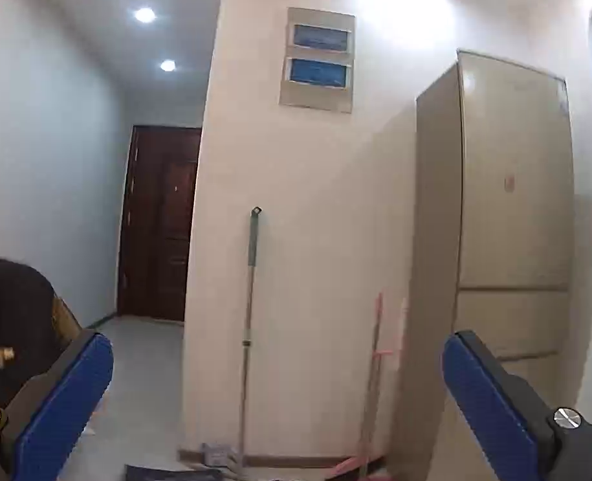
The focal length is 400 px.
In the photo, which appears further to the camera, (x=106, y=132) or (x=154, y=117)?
(x=154, y=117)

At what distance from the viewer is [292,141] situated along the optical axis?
5.385 ft

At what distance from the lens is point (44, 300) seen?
113.8 centimetres

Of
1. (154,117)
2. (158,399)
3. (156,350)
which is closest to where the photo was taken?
(158,399)

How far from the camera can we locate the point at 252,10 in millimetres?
1623

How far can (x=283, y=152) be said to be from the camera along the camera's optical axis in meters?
1.638

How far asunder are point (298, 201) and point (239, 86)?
1.853 ft

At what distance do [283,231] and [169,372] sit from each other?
5.536 ft

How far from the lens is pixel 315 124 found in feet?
5.411

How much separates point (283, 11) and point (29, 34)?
5.237 feet

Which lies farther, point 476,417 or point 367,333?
point 367,333

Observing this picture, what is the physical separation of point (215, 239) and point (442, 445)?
1192 millimetres

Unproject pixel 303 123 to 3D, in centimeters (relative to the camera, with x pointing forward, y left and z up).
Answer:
(164.5, -3.3, 49.7)

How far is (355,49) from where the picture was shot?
1664 millimetres

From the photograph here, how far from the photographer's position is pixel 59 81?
231.4 centimetres

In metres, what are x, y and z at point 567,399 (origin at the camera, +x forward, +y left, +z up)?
(1.391, -1.235, -0.738)

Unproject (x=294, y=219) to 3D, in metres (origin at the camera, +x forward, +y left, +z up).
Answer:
(1.638, 0.008, 0.088)

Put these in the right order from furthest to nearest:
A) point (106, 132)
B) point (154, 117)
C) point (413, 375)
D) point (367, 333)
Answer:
point (154, 117) → point (106, 132) → point (367, 333) → point (413, 375)

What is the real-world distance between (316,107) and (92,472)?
1858 millimetres

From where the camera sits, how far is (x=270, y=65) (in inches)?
64.24

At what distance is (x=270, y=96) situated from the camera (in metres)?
1.633

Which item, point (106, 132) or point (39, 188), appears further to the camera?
point (106, 132)

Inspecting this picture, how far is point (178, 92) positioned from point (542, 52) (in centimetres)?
336.6
